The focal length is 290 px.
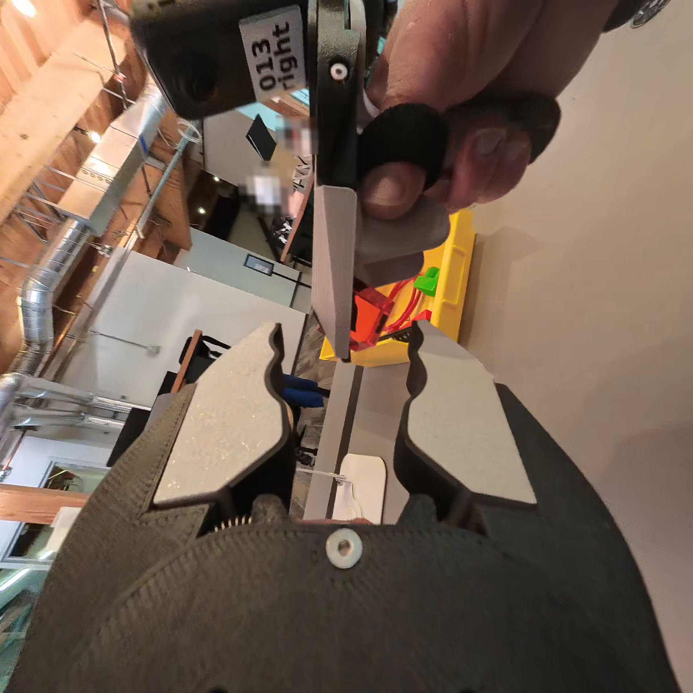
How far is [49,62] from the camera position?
2.80 m

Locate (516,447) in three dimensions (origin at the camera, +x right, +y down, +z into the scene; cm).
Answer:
(4.1, 2.4, 7.0)

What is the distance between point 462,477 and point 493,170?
0.15 metres

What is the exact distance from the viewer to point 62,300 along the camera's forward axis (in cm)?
342.0

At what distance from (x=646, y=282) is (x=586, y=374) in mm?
76

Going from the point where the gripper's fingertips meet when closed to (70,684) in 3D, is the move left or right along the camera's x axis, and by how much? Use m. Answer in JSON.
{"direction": "left", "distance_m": 0.035}

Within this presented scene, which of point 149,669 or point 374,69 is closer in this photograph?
point 149,669

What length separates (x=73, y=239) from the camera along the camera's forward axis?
2.80 meters

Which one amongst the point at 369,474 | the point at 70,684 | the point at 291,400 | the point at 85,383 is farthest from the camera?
the point at 85,383

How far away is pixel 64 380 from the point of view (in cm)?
370.5

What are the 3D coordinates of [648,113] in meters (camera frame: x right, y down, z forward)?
(0.256, -0.198, 0.247)

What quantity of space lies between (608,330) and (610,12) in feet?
0.62

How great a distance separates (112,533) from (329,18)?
0.17 metres

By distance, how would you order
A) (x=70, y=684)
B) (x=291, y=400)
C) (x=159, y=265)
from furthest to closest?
(x=159, y=265)
(x=291, y=400)
(x=70, y=684)

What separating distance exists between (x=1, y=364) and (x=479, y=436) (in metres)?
4.72

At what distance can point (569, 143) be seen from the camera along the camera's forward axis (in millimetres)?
312

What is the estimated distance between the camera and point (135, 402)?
13.014ft

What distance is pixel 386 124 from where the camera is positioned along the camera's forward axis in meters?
0.11

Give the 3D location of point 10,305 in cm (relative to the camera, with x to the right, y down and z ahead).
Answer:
(-366.7, -44.3, 317.1)

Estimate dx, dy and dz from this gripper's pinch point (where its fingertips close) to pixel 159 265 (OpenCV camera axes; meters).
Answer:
(-2.925, -1.250, 4.401)

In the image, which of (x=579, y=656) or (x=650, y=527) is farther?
(x=650, y=527)

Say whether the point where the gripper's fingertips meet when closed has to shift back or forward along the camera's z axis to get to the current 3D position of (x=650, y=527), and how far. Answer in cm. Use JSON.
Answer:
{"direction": "forward", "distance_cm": 3.0}

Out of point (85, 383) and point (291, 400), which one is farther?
point (85, 383)

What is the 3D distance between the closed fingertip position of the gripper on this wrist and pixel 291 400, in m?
1.95

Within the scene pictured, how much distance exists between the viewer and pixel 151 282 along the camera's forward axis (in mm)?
4443

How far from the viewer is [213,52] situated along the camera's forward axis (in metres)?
0.14

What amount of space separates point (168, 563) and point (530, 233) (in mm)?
397
